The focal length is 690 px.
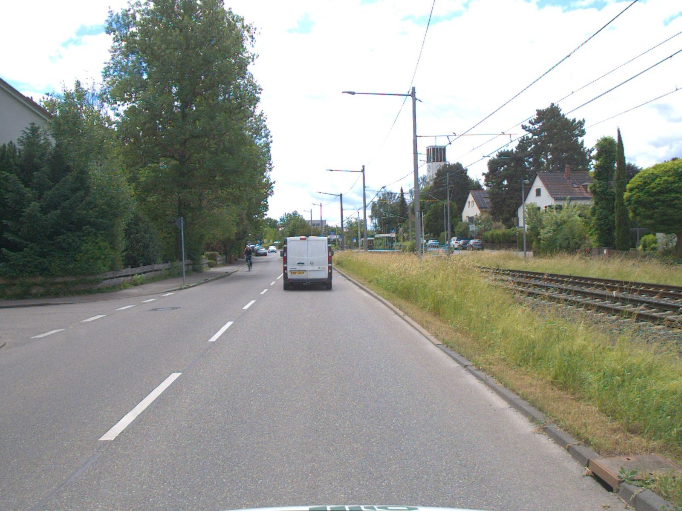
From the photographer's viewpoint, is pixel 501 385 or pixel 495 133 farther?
pixel 495 133

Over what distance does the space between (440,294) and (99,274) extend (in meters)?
16.7

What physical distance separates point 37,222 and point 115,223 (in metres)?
3.63

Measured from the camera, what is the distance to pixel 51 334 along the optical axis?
45.7 feet

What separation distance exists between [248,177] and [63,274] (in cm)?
1636

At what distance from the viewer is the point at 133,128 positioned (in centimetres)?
3932

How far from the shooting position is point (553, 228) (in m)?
59.9

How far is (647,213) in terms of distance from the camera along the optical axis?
42962 millimetres

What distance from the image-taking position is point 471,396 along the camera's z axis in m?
7.22

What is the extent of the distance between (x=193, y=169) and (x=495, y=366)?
36131mm

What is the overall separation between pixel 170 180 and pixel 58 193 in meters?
15.1

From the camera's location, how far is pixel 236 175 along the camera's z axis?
4083 cm

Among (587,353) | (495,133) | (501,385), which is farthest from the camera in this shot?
(495,133)

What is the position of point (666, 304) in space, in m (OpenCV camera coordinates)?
(7.74, 1.11, 16.52)

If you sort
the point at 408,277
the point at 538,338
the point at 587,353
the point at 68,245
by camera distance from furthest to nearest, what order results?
the point at 68,245
the point at 408,277
the point at 538,338
the point at 587,353

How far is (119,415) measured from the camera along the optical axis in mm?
6262

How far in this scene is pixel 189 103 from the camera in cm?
4274

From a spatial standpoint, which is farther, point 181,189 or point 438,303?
point 181,189

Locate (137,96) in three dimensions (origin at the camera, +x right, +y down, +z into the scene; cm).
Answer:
(-1276, -951, 4287)

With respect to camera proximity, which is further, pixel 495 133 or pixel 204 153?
pixel 204 153

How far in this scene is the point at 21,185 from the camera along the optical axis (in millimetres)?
25148

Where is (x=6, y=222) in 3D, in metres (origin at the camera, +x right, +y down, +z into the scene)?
(-12.42, -1.16, 25.31)

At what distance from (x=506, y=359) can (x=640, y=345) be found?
195cm
